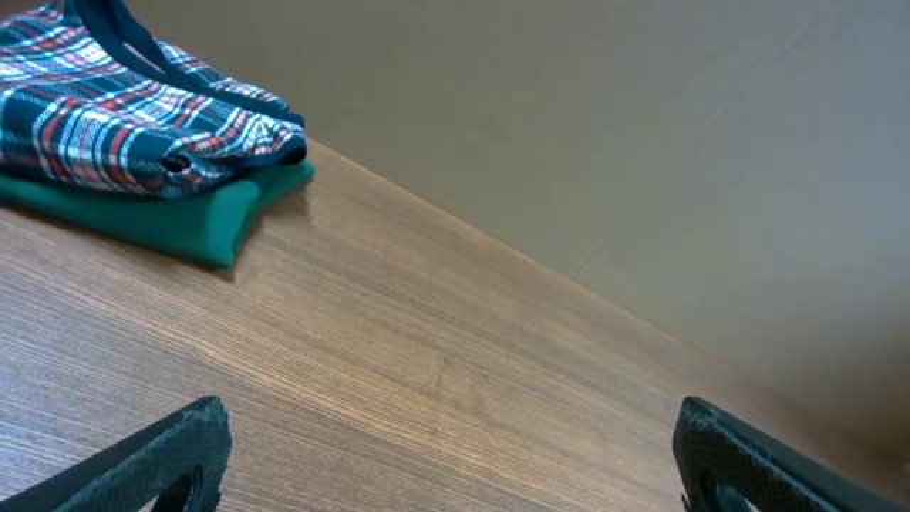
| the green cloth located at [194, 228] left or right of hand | Left. |
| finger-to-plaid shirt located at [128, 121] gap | 310 mm. |
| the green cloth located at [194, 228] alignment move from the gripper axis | Left 180 mm; down 49 mm. |
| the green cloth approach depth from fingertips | 220 mm. |
